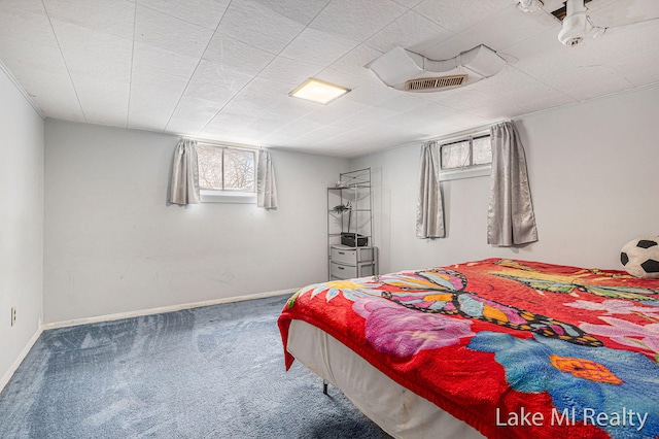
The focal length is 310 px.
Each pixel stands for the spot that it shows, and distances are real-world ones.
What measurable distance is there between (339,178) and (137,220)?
10.3 feet

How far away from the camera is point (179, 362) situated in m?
2.54

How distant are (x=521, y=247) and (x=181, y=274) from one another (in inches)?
161

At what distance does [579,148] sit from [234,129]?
11.9ft

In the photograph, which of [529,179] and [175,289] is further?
[175,289]

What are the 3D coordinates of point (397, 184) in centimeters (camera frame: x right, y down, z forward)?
(105, -53, 468)

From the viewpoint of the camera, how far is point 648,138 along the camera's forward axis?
2504mm

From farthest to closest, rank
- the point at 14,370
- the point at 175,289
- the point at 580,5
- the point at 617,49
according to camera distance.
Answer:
the point at 175,289 > the point at 14,370 > the point at 617,49 > the point at 580,5

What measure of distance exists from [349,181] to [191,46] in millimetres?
3831

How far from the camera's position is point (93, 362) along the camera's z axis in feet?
8.29

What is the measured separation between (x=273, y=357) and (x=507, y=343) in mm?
2037

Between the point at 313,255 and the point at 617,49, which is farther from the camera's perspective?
the point at 313,255

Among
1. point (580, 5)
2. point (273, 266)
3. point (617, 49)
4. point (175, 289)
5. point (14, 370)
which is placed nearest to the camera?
point (580, 5)

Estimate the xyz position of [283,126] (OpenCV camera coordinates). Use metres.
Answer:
(-0.54, -1.09, 3.58)

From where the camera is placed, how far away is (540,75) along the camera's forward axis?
2.34 meters

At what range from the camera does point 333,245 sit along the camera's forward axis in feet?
17.3

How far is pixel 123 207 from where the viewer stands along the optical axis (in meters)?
3.68

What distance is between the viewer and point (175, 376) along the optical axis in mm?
2299

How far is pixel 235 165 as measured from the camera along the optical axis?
4.56 meters

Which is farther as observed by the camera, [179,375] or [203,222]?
[203,222]

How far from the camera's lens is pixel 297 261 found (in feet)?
16.4

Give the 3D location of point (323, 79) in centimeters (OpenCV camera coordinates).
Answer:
(-4, -109, 239)

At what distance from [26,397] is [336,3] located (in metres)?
3.07
